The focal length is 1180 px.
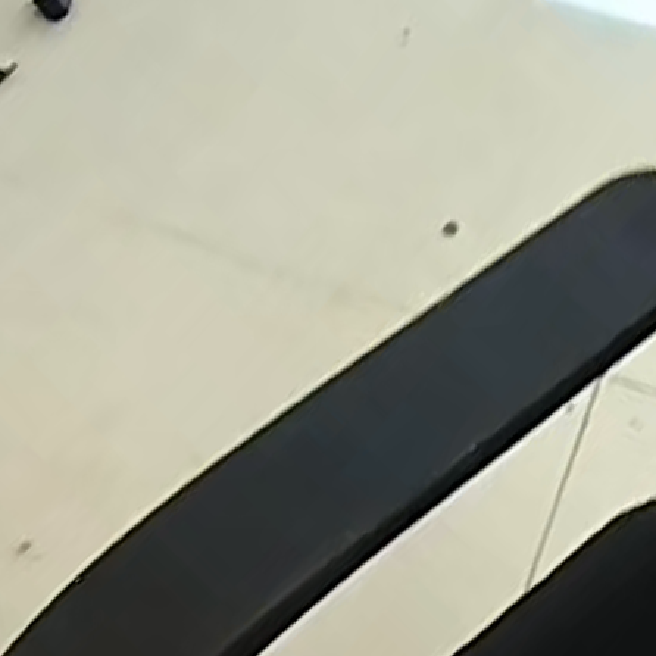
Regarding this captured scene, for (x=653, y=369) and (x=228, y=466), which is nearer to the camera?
(x=228, y=466)

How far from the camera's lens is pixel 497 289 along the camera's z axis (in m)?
0.340

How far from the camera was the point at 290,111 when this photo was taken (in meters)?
1.352

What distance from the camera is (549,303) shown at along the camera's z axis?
336 mm

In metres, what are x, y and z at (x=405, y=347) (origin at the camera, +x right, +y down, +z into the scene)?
(0.021, 0.006, 0.325)

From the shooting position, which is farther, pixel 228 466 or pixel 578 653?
pixel 578 653

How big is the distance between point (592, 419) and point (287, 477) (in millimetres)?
853

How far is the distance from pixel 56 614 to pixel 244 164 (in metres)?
1.041

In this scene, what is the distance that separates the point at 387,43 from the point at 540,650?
1044 millimetres

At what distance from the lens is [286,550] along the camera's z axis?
0.926 ft

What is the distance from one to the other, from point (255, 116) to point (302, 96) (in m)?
0.061

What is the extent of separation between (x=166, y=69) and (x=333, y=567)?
1174mm

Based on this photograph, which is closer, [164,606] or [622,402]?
[164,606]

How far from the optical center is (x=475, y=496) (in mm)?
1106

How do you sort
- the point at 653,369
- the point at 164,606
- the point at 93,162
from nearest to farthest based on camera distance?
the point at 164,606, the point at 653,369, the point at 93,162

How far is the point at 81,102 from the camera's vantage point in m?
1.345

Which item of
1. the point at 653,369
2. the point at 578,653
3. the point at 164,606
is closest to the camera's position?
the point at 164,606

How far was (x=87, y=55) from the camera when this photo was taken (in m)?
1.393

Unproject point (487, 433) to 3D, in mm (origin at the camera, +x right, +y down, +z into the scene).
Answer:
(41, 28, 309)

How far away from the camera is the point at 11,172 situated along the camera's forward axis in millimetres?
1261

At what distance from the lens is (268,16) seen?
4.768 feet

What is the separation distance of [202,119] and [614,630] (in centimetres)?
95.2

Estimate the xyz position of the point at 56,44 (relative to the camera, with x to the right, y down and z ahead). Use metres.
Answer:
(-0.319, -0.331, 1.400)
